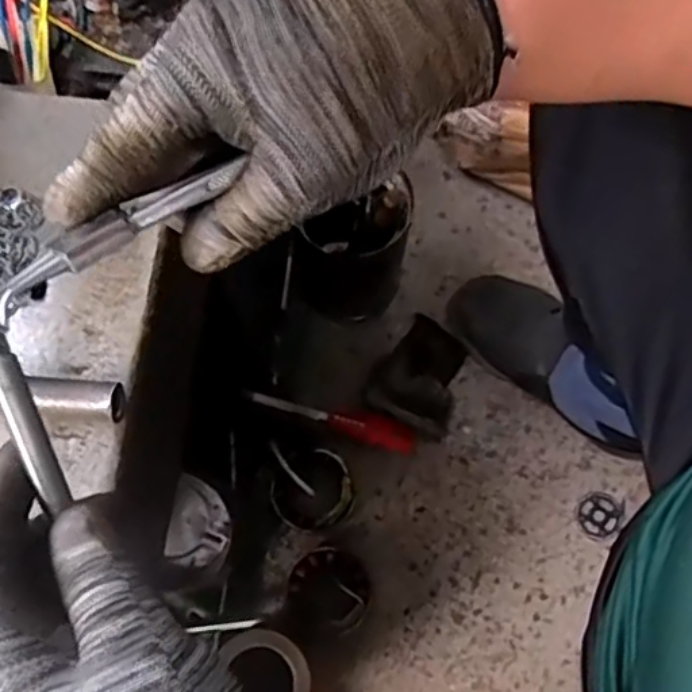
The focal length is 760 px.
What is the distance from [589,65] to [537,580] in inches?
23.26

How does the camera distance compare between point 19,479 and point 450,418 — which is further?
point 450,418

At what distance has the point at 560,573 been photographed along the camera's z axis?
78.4cm

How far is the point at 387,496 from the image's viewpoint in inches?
31.91

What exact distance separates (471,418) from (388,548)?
17.1 cm

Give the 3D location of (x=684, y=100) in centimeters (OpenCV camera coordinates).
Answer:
(15.2, -10.9, 35.5)

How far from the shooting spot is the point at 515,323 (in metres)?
0.817

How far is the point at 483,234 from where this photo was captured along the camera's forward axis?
913 millimetres

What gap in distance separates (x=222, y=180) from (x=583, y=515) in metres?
0.652

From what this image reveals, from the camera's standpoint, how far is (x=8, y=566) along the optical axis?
24.6 centimetres

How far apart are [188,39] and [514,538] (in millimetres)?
660

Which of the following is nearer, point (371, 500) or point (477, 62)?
point (477, 62)

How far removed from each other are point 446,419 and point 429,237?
0.752 feet

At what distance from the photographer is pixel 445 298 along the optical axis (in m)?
0.887

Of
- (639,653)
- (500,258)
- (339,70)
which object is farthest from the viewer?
(500,258)

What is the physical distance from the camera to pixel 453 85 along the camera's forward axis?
0.283m

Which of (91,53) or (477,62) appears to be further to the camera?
(91,53)

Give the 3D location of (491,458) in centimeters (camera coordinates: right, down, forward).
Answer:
(16.0, 12.5, 82.5)

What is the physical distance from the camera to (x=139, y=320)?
0.403 meters

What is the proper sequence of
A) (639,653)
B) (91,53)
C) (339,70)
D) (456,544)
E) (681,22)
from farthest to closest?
1. (456,544)
2. (91,53)
3. (639,653)
4. (681,22)
5. (339,70)

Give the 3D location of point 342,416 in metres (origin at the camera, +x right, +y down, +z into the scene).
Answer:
(-0.004, 0.078, 0.813)

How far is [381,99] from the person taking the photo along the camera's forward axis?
0.268 meters

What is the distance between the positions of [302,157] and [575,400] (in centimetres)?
56.1
